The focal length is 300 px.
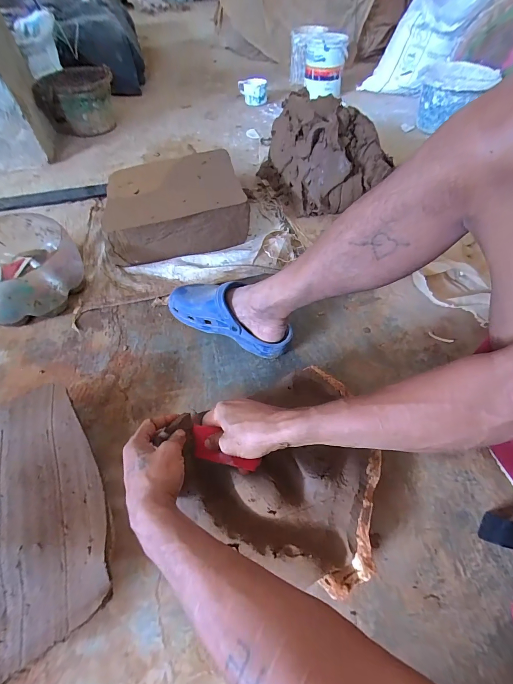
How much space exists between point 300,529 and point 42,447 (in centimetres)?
37.6

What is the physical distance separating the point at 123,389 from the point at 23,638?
330mm

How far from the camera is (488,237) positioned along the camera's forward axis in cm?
29.2

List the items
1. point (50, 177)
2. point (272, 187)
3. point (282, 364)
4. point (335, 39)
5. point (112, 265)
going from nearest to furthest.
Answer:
point (282, 364)
point (112, 265)
point (272, 187)
point (50, 177)
point (335, 39)

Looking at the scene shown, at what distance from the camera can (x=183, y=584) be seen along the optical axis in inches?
10.00

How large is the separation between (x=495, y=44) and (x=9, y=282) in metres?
1.579

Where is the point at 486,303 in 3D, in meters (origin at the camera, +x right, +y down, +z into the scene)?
(0.438, -0.073, 0.579)

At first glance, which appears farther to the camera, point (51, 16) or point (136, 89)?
point (136, 89)

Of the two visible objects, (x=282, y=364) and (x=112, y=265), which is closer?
(x=282, y=364)

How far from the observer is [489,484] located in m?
0.466

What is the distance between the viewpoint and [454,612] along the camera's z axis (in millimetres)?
384

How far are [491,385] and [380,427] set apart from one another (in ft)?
0.366

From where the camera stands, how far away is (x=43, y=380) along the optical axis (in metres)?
0.572

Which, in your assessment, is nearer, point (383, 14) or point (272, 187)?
point (272, 187)

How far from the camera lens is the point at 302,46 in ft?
4.465

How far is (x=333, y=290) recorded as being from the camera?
0.440 meters

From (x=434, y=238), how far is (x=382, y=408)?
189 millimetres

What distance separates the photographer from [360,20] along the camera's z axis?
4.567ft

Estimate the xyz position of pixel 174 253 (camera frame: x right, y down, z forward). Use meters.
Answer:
(-0.197, -0.213, 0.728)

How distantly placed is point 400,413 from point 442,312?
1.391ft

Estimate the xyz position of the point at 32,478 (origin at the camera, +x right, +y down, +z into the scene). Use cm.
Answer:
(-30.5, 18.7, 41.4)

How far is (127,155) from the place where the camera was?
103.6cm

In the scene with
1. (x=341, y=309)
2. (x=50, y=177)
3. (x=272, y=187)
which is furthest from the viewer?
(x=50, y=177)
